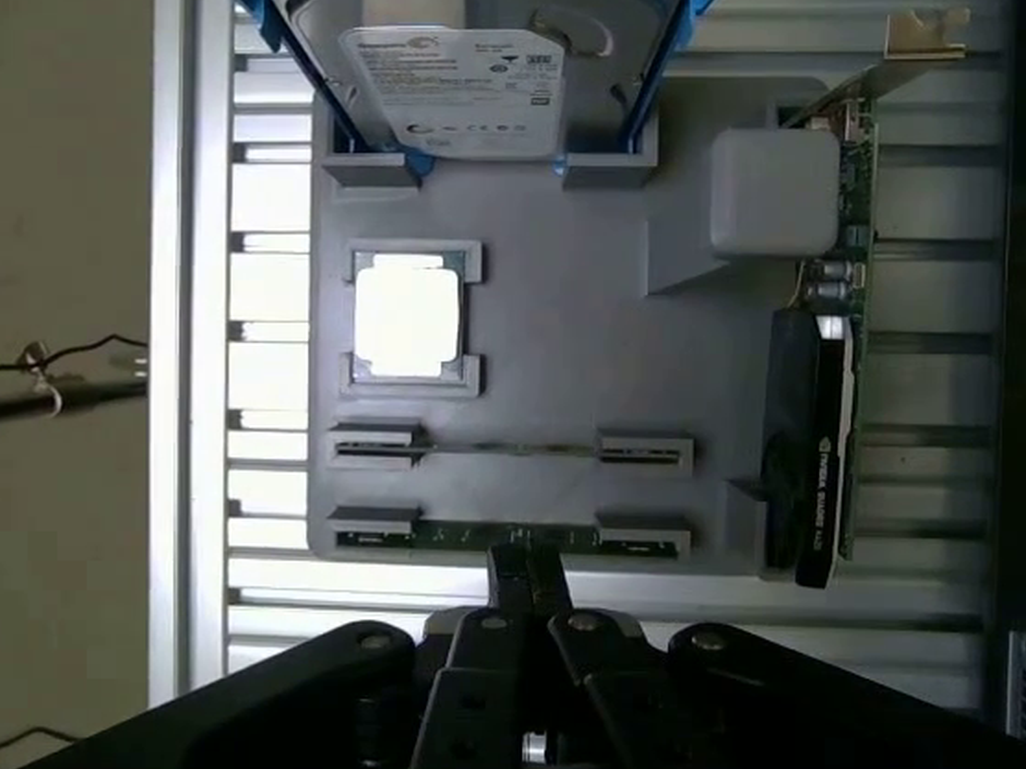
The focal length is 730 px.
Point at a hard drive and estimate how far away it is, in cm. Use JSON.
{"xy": [471, 87], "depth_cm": 22.4}
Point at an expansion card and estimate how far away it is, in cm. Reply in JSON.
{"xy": [809, 447], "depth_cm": 23.1}
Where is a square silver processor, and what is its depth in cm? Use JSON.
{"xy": [410, 318], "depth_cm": 29.6}
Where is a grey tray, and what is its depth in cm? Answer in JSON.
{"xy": [619, 336], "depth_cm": 30.3}
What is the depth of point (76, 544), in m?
1.175
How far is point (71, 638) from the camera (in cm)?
118.2
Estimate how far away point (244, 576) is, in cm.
32.4
